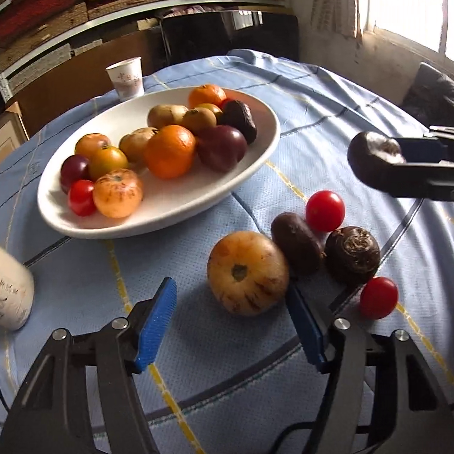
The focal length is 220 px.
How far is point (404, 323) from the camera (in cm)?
10.4
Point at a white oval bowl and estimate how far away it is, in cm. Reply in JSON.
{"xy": [57, 214], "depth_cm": 14.1}
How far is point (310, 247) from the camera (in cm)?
11.0
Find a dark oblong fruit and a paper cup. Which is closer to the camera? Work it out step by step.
Dark oblong fruit: pixel (297, 244), depth ≈ 11.1 cm
Paper cup: pixel (126, 78), depth ≈ 30.7 cm
Compare the depths: 11.1 < 30.7
Closer to the camera: dark oblong fruit
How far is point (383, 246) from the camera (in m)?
0.144
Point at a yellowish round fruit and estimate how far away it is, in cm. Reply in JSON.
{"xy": [247, 274], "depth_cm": 10.6}
